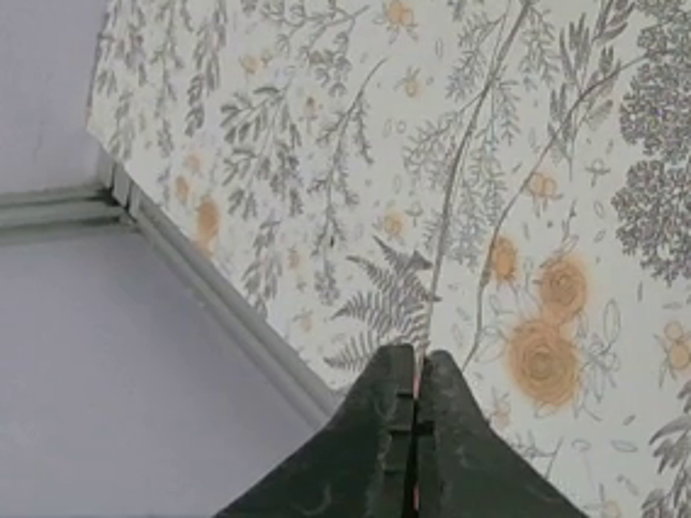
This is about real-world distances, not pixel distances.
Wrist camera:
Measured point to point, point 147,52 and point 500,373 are 387 millimeters apart.
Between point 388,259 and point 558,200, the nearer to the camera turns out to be point 558,200.
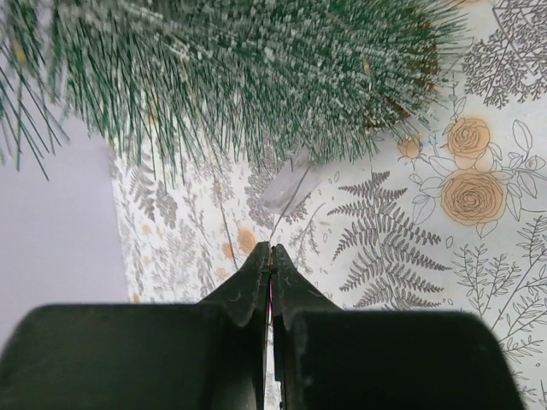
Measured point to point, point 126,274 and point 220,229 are 322 millimeters apart.
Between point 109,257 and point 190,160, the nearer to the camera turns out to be point 190,160.
